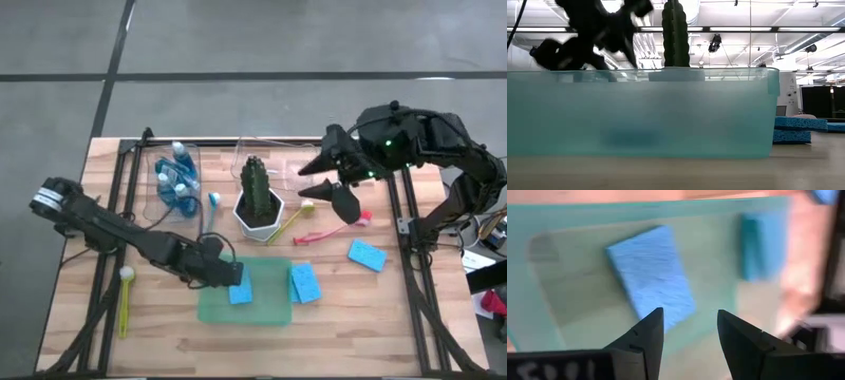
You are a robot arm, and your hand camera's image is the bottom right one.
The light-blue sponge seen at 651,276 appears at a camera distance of 16cm.
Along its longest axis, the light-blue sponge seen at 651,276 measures 10cm.
